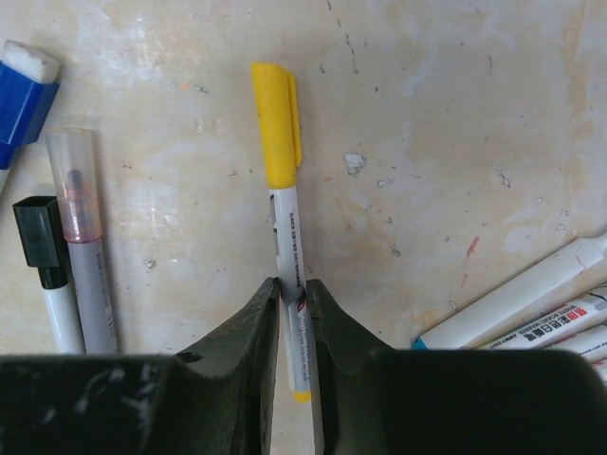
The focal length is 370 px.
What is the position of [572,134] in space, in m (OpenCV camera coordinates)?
(0.110, -0.040, 0.150)

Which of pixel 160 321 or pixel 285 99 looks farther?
pixel 160 321

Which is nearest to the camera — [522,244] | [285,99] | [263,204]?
[285,99]

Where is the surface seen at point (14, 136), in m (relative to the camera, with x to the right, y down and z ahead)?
(-0.092, -0.030, 0.117)

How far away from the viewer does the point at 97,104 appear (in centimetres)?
12.6

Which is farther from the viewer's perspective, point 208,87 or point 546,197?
point 546,197

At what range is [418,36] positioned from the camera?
5.13 inches

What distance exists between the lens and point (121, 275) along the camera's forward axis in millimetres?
149

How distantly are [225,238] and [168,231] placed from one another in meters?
0.022

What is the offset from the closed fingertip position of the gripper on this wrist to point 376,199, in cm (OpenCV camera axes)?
(3.3, -3.3, 0.1)

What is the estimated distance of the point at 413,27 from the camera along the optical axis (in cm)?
12.9

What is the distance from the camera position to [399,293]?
0.168 metres

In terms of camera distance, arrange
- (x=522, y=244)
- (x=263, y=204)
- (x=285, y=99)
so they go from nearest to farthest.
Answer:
(x=285, y=99) → (x=263, y=204) → (x=522, y=244)

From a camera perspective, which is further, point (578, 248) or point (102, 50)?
point (578, 248)

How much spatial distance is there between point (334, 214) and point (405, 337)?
74mm

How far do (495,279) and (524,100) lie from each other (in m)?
0.079

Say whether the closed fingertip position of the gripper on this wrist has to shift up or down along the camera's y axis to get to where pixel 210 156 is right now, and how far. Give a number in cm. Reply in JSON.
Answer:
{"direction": "up", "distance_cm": 4.7}

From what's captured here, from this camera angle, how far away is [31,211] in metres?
0.124

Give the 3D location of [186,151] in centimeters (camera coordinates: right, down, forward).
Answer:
(-4.3, -2.9, 13.5)

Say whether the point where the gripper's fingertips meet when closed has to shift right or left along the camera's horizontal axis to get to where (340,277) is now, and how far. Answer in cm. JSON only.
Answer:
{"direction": "right", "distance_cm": 2.0}

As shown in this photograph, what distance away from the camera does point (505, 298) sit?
16.7cm

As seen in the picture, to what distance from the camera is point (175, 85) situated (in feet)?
0.415

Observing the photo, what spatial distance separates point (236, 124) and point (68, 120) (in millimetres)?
57

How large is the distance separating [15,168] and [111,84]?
4.5cm

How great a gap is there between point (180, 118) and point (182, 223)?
3.9 centimetres

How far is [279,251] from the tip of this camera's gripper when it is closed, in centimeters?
1.9

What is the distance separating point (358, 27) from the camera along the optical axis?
12.7 centimetres
